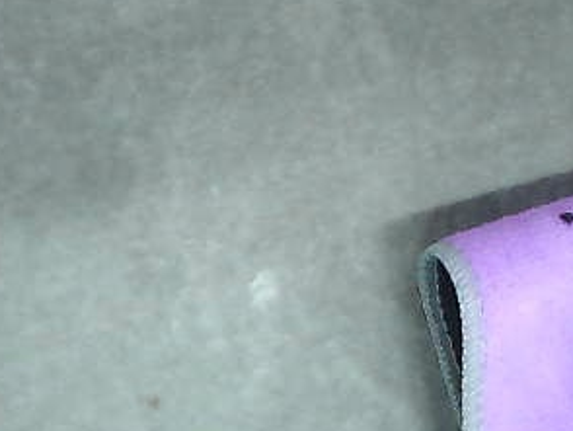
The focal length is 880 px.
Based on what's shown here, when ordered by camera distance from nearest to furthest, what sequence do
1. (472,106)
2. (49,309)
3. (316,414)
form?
(49,309) → (316,414) → (472,106)

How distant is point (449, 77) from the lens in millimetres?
276

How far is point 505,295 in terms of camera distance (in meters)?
0.25

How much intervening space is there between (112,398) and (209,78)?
0.09 metres

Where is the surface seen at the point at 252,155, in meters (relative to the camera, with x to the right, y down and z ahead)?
(-0.010, -0.017, 0.254)

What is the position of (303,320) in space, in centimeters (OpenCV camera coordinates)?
(0.5, 3.1, 25.8)

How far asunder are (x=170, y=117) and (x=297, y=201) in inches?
1.70

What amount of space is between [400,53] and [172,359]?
0.11 m

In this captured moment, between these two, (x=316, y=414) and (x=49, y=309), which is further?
(x=316, y=414)

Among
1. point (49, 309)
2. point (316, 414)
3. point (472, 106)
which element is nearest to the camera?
point (49, 309)

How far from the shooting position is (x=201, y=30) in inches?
9.86

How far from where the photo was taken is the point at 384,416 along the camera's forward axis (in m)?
0.27

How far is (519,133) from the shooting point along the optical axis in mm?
284

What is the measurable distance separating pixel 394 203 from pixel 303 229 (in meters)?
0.03

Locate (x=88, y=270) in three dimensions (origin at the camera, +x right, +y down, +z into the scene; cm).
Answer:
(-5.3, 1.5, 23.8)

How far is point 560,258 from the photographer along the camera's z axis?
25.9cm

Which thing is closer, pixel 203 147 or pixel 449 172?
pixel 203 147

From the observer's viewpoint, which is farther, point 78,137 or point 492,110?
point 492,110

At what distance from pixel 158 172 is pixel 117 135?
0.01 meters

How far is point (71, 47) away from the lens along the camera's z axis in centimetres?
23.9

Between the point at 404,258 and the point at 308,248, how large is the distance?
3.1cm

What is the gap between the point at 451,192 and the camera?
0.28 m

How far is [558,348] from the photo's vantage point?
258 millimetres
